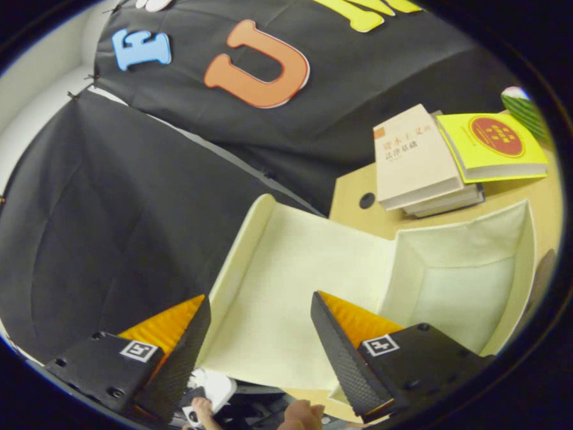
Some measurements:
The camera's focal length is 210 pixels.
Input: Check which of the point at <117, 139> and the thick beige-covered book at <414, 156> is farther from the camera.
Output: point at <117, 139>
Input: Is the light wooden tabletop at <352, 194> less than 17in out from the lens? Reply YES or NO.
Output: NO
Input: Tell me the distance from the camera to the point at <254, 115>. (in inches) Digits only.
Output: 24.7
Input: Tell me the distance from the camera to the point at <223, 116>. (in inches) Digits only.
Output: 25.9
Input: Depth of the point at <325, 203> from the viewer (inches)? Digits only.
Output: 37.4
Input: If you measured straight from the thick beige-covered book at <414, 156> to the light wooden tabletop at <352, 194> with a ruler, what would you get (inches)? Digits only.
Output: 12.4
